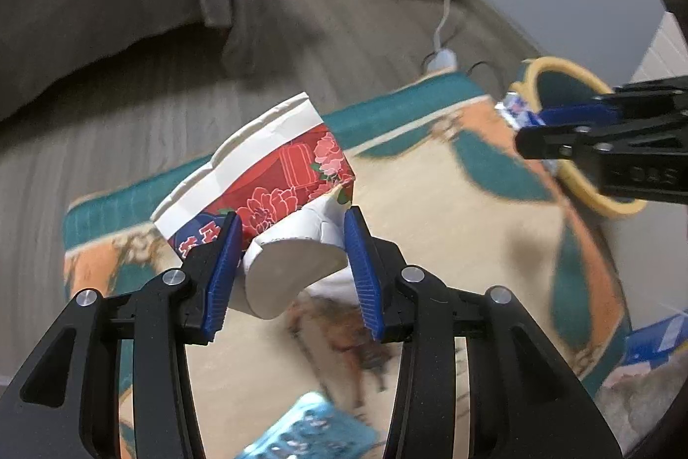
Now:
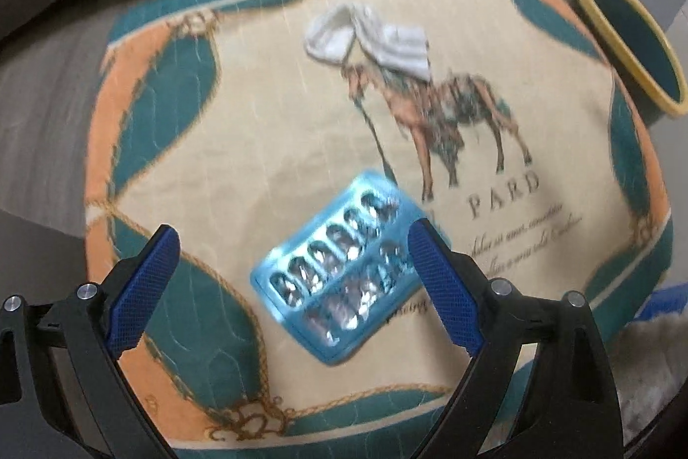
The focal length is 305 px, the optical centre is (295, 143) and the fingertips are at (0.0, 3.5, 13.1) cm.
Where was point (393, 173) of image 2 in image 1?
[328, 392]
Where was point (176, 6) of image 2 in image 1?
[117, 216]
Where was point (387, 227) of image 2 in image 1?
[327, 433]
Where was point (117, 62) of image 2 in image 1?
[76, 279]
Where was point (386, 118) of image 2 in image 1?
[321, 344]
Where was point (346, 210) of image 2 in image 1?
[294, 423]
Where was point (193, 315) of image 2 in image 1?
out of view
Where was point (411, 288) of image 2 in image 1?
out of view
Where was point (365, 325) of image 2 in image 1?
out of view
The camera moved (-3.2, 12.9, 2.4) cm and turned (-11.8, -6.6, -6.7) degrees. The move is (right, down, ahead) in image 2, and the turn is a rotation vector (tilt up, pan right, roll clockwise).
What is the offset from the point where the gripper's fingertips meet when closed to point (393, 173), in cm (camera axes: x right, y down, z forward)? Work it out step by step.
Same point in image 1: (328, 392)
Lens distortion: too large to triangulate
Estimated depth ≈ 17.6 cm
Right of the camera ≈ 5.9 cm
Down from the camera ≈ 1.8 cm
Offset = (right, down, depth) - fingertips = (5.9, 1.8, 17.6) - (0.0, 3.5, 13.1) = (5.9, -1.7, 4.5) cm
Between the fingers? no
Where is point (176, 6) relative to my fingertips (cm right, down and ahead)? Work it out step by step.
Same point in image 1: (117, 216)
Lens distortion: too large to triangulate
Estimated depth ≈ 25.0 cm
Right of the camera ≈ -11.3 cm
Down from the camera ≈ -12.9 cm
Offset = (right, down, depth) - fingertips = (-11.3, -12.9, 25.0) - (0.0, 3.5, 13.1) = (-11.3, -16.4, 11.9) cm
Between the fingers? no
